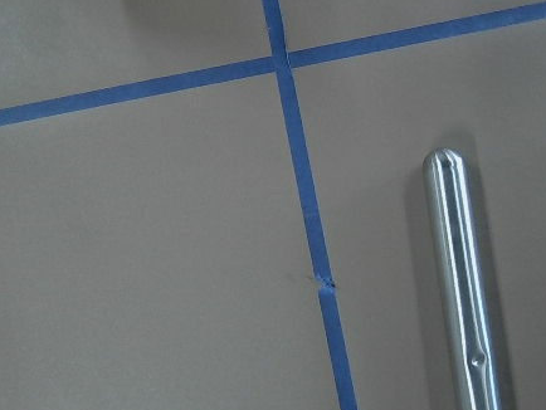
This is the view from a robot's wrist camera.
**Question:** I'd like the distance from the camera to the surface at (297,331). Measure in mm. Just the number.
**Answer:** 353

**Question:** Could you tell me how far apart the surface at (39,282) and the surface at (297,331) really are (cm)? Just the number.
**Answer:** 15.9

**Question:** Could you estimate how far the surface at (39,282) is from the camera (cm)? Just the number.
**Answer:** 36.9

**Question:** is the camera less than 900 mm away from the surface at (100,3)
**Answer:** Yes.

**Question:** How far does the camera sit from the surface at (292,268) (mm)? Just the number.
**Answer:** 352

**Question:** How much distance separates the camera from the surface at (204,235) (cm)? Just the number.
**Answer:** 35.7

